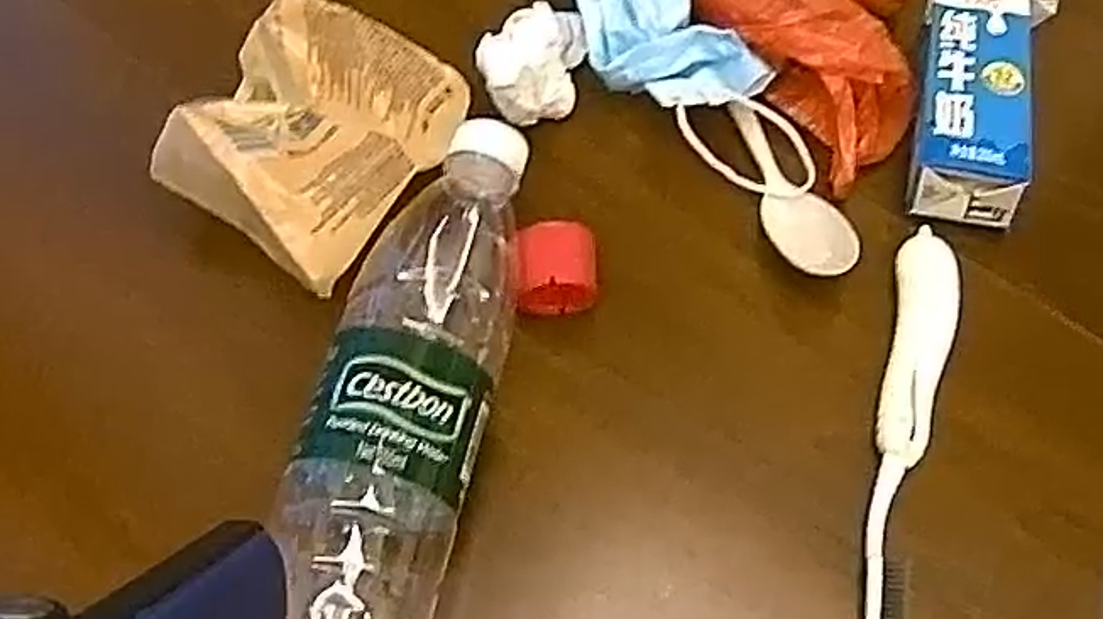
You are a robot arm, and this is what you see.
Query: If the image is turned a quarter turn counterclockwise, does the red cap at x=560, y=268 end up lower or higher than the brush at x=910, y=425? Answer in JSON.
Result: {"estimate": "lower"}
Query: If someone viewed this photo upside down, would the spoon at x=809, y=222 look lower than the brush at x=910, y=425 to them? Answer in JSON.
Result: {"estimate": "yes"}
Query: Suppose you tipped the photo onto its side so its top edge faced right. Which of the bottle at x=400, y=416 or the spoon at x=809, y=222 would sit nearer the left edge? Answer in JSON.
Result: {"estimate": "the bottle"}
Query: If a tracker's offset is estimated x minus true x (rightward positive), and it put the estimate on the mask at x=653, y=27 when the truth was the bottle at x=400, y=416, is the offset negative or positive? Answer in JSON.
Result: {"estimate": "positive"}
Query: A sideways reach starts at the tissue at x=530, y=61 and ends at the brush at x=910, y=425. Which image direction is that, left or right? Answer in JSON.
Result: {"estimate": "right"}
